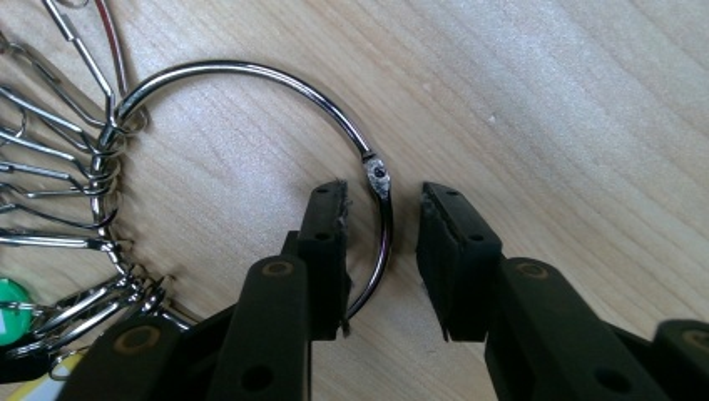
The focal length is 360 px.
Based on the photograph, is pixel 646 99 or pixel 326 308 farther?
pixel 646 99

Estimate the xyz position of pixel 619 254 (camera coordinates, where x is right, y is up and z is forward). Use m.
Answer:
(0.082, -0.017, 0.111)

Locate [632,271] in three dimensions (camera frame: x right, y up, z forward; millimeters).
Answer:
(88, -22, 113)

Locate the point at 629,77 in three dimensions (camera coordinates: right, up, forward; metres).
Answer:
(0.073, 0.033, 0.096)

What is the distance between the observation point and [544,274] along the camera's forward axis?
6.7cm

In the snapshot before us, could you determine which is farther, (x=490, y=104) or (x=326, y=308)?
(x=490, y=104)

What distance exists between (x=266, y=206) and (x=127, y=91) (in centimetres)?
4.8

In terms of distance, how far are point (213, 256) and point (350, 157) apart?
0.173 feet

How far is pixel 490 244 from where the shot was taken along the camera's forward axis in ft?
0.224

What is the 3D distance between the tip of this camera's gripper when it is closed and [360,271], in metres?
0.017

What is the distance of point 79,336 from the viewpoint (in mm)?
114

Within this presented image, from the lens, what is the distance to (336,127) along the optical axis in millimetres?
100

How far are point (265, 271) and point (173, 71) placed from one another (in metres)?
0.061

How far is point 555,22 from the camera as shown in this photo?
0.301 ft

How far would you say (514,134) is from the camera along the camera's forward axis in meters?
0.100

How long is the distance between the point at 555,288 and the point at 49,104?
131 mm

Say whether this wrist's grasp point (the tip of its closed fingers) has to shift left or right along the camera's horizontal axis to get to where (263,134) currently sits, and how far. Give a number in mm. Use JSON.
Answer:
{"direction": "left", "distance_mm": 34}

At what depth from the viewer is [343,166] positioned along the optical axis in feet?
0.340

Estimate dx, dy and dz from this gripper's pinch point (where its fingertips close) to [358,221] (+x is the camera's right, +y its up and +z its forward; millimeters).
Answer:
(-7, 0, -4)

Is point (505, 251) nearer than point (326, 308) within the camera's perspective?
No

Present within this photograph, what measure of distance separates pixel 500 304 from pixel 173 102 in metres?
0.094

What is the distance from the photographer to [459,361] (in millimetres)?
124

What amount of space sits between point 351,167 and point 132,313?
82 mm

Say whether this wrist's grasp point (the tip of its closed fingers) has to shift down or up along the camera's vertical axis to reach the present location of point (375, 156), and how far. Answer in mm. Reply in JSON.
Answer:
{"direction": "up", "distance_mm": 19}

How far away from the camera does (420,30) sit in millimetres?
93
